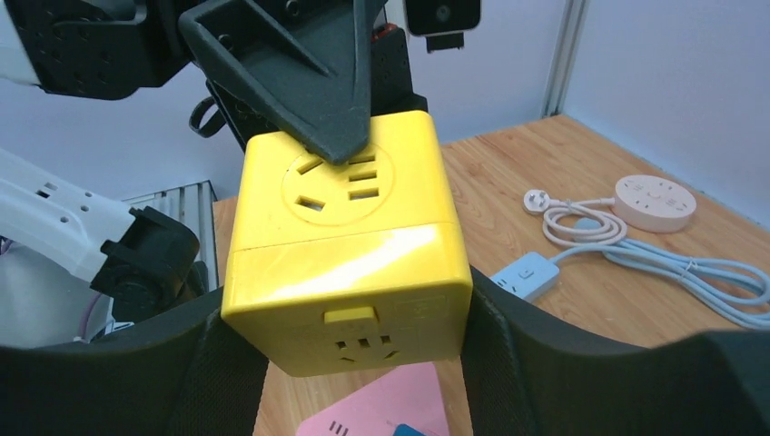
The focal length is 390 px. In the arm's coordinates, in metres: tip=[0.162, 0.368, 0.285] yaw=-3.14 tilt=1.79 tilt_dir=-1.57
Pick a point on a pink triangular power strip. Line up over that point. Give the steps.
Pink triangular power strip: at (399, 400)
Spot straight below the gripper: (365, 266)
Gap right in the image ≈ 0.013 m
Gap up in the image ≈ 0.064 m (measured in the arm's xy plane; from this camera angle, the point appears below the landing spot)
Image right, in the arm's axes = (cos(yaw), sin(yaw)) = (cos(-3.14), sin(-3.14)) = (-1.000, -0.002)
Image up, in the arm's axes = (-sin(yaw), cos(yaw)) = (0.002, -1.000)
Move = gap right × image right + gap up × image up = 0.013 × (-1.000, -0.002) + 0.064 × (0.002, -1.000) = (-0.013, -0.064) m
Goal = tip + move = (0.162, 0.368) + (-0.013, -0.064) = (0.149, 0.304) m
Distance to move = √((-0.013)² + (-0.064)²) = 0.065 m
Lined up before moving (within 0.02 m)? 0.065 ≥ 0.02, so no
